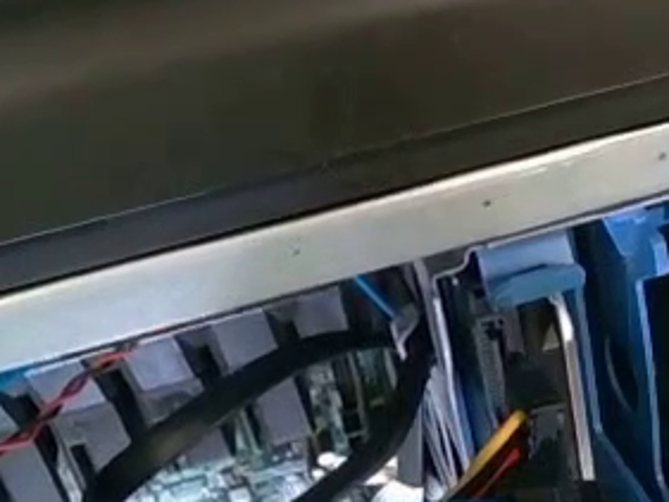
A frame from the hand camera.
Query: Work out whether the spot at (644, 472) or the spot at (377, 170) is the more distant one. Answer in JSON.
Result: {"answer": "spot at (644, 472)"}
Query: Estimate the distance that separates the spot at (258, 82) and the spot at (655, 146). Report lengths in cm. A rough figure will do. Answer in JSON.
Result: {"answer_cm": 6}
Query: Find the depth of the spot at (258, 82). Report lengths in cm. A rough figure will do. Answer in JSON.
Result: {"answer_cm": 13}
Query: Are the camera and the spot at (555, 158) separated by more than 20 centimeters? Answer in JSON.
Result: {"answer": false}
Query: Which of these two is further from the camera: the spot at (353, 72), the spot at (553, 272)? Answer in JSON.
Result: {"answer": "spot at (553, 272)"}
Query: If I'm looking through this camera, how far away is the spot at (655, 146) (cm)? A rough figure will do. Answer in JSON.
Result: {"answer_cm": 14}
